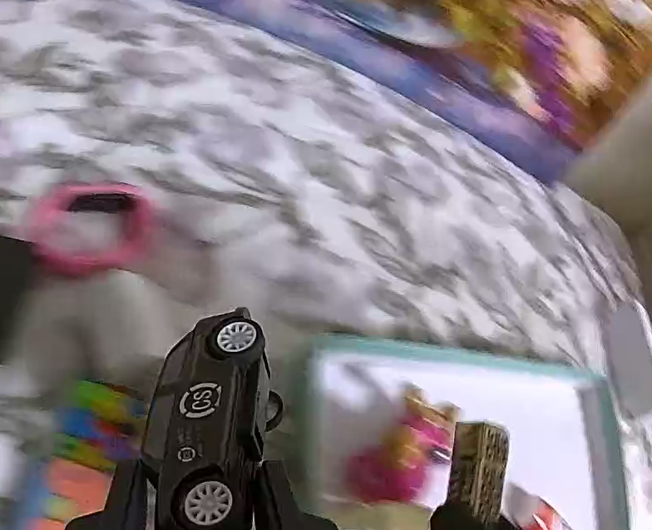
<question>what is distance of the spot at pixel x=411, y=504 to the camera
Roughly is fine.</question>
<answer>approx. 22 cm</answer>
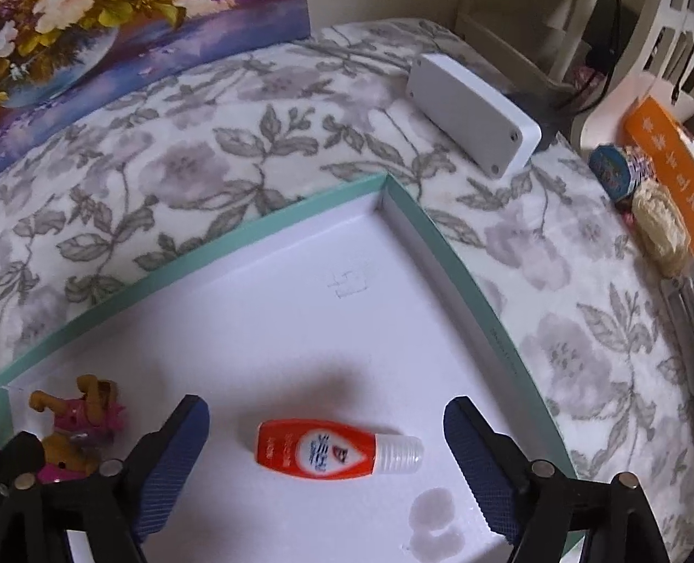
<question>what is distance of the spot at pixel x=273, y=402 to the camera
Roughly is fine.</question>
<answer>approx. 16 cm</answer>
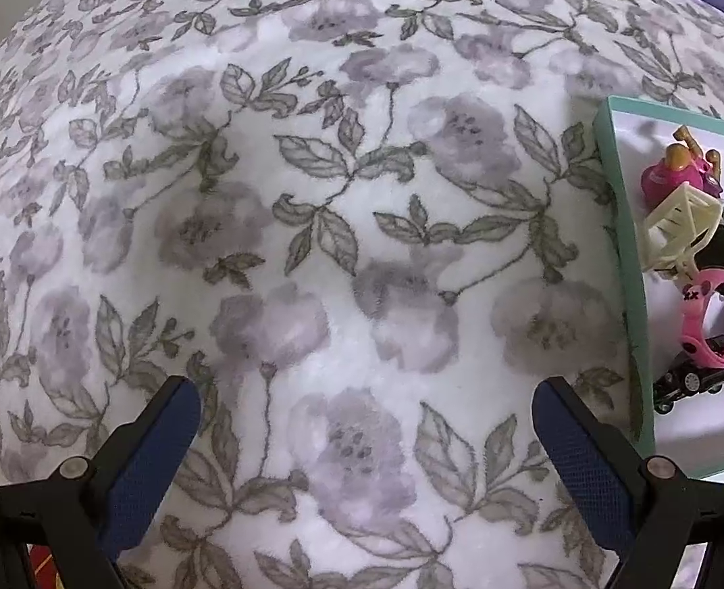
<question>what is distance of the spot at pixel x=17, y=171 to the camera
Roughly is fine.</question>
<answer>approx. 27 cm</answer>
